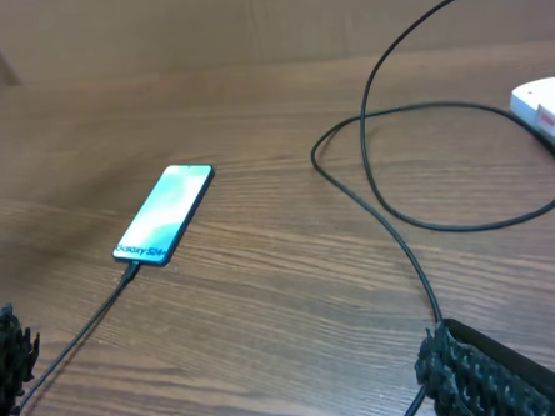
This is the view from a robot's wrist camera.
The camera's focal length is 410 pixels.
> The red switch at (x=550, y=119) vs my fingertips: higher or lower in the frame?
The red switch at (x=550, y=119) is higher in the frame.
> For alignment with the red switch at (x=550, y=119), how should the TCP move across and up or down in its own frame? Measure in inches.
It's 11.7 in right and 1.1 in down in the gripper's frame.
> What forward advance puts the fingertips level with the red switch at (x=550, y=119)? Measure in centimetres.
Approx. 30.7 cm.
